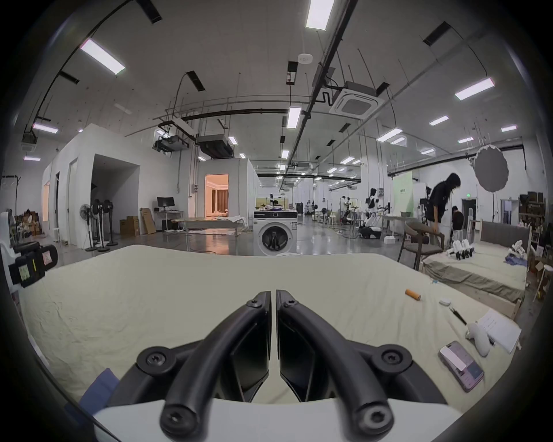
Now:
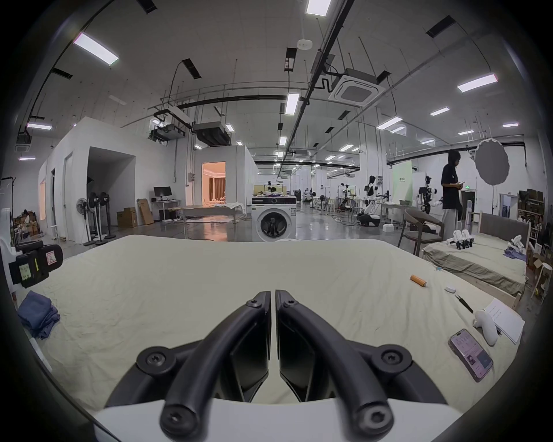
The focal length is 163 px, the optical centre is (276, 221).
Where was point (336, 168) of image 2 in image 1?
[338, 180]
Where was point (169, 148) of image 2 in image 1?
[173, 159]
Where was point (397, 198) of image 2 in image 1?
[398, 210]
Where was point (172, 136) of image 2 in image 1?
[176, 148]
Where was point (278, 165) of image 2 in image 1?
[280, 178]
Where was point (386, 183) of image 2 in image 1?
[387, 195]
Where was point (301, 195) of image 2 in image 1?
[303, 207]
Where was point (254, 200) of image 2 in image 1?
[256, 214]
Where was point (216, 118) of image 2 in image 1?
[220, 130]
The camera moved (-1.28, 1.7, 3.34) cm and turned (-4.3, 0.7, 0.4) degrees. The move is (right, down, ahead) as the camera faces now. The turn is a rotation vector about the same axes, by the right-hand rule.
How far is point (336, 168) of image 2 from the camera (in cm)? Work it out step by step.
In image 1: (338, 180)
Lens distortion: small
Corrected for the turn = (338, 180) rotated by (4.3, -0.7, -0.4) degrees = (337, 167)
Shift in x = 337 - 336 = 1 px, too small to triangulate
Estimated depth ≈ 796.9 cm
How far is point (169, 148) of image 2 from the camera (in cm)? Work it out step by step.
In image 1: (173, 159)
Lens distortion: too large to triangulate
Estimated depth ≈ 558.4 cm
